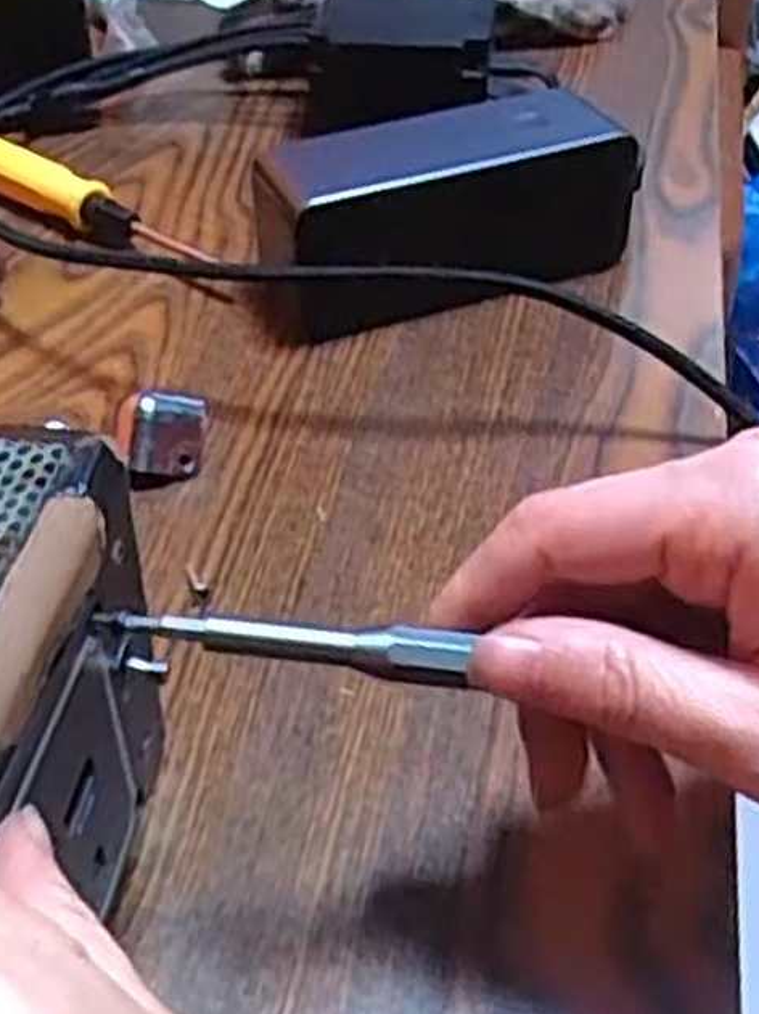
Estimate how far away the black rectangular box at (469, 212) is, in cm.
44.2
